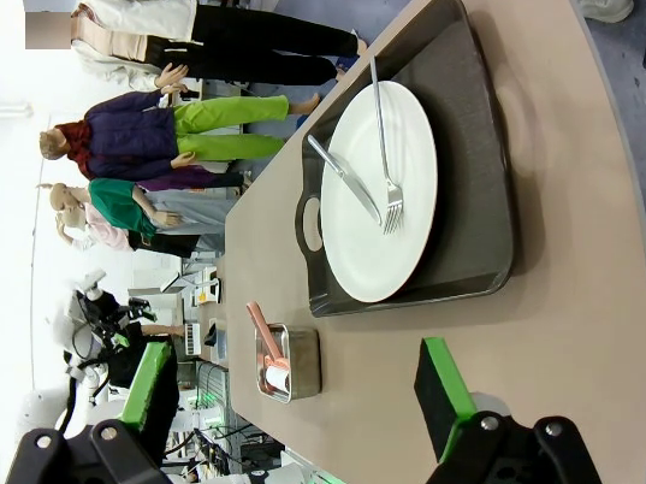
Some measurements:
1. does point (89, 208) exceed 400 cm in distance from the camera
no
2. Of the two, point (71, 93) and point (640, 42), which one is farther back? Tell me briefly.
Point (71, 93), it's more distant.
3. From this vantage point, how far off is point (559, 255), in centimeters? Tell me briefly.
I'd say 29.9 cm.
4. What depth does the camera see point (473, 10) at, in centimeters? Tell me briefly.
I'd say 37.8 cm.
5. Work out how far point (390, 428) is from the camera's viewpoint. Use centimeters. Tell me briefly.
Somewhere near 49.0 cm.
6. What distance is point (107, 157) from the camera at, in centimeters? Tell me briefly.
Maybe 220.8 cm.
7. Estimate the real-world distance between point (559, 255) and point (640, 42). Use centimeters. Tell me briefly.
My estimate is 110.1 cm.
